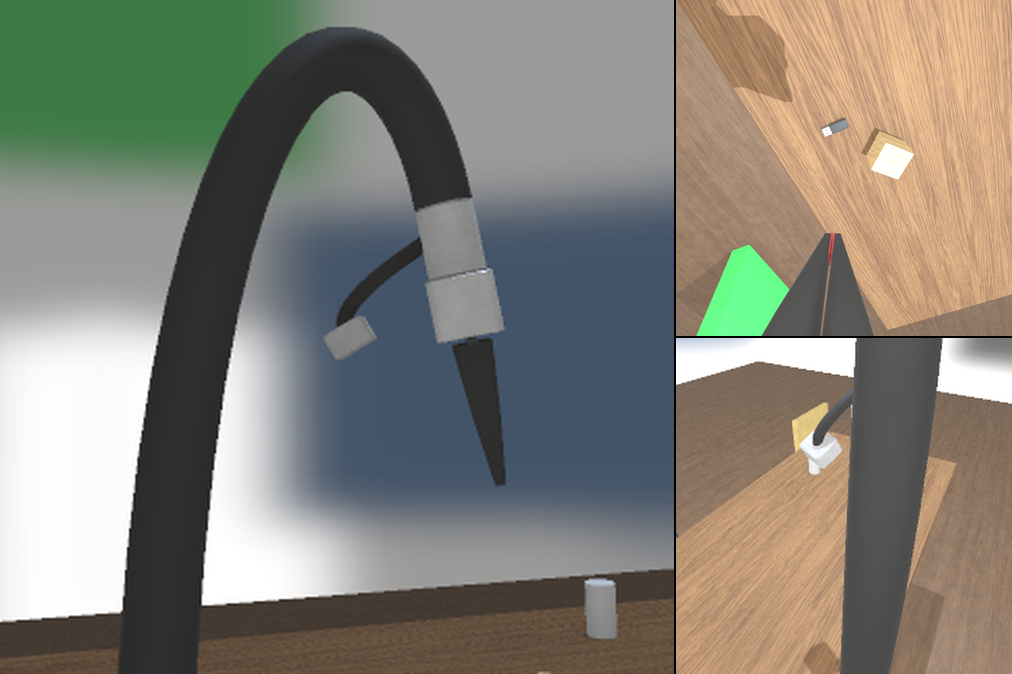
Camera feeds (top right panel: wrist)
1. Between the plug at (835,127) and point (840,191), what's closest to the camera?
The plug at (835,127)
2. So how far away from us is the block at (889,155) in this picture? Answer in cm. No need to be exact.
Approx. 34 centimetres
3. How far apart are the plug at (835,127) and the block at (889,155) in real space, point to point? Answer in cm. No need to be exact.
Approx. 9 centimetres
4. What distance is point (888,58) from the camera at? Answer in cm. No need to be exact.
Approx. 32 centimetres
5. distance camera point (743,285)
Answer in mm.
Approx. 1482 millimetres
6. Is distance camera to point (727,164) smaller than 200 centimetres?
Yes
